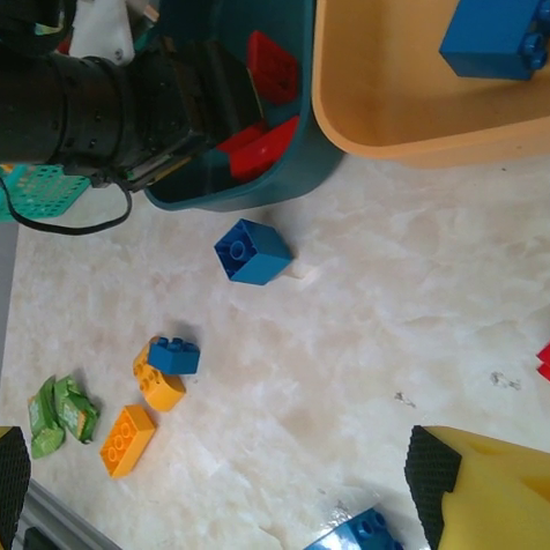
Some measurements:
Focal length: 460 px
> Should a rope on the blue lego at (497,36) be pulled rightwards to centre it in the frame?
No.
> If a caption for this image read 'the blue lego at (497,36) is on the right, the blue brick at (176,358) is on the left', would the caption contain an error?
No.
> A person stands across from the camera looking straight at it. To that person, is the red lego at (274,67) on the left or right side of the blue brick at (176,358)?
Left.
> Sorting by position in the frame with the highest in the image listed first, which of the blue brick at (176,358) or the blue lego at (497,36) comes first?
The blue lego.
